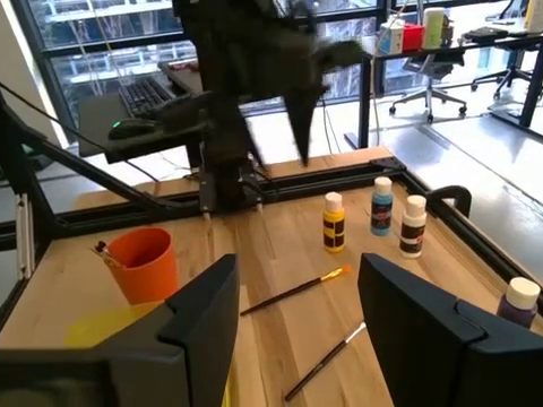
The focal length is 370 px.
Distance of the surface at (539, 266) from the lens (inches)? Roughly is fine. Depth: 67 inches.
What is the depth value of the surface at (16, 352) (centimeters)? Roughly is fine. That's 3 centimeters.
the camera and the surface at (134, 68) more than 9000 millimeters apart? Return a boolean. false
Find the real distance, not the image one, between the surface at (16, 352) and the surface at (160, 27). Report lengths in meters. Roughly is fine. About 3.79 meters apart.
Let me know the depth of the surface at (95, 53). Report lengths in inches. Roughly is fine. That's 132 inches.
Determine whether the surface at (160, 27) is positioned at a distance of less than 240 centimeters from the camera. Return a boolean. false
